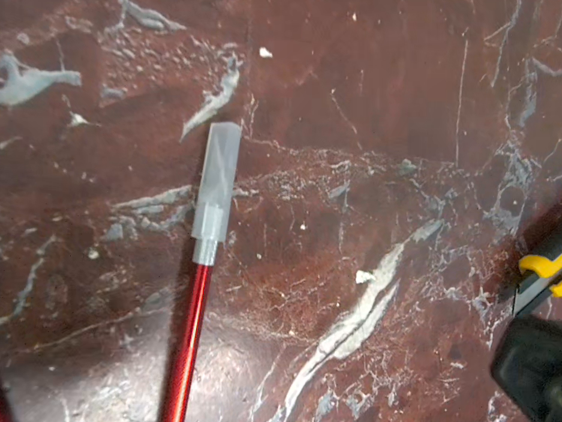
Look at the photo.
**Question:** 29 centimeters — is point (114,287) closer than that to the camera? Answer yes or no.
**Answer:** yes

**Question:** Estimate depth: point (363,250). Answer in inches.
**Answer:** 7.4 inches

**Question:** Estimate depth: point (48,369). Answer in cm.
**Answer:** 12.5 centimeters

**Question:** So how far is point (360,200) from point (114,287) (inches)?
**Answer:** 4.4 inches

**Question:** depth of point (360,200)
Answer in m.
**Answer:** 0.187 meters

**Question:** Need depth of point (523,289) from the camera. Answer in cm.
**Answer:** 22.5 centimeters

